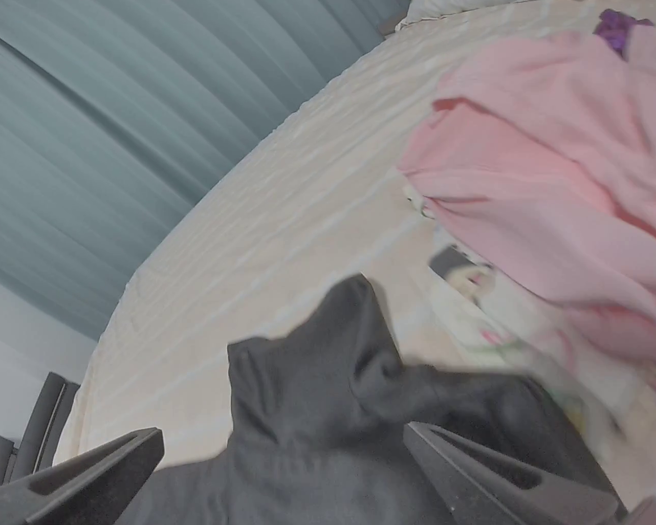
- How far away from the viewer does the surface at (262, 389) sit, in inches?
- 6.9 inches
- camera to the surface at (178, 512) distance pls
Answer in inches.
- 5.5 inches
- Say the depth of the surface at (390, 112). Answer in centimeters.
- 38.2 centimeters
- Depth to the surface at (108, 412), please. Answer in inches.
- 14.0 inches
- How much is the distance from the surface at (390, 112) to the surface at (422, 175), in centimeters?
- 28.4 centimeters
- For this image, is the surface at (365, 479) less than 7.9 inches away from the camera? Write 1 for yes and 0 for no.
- 1
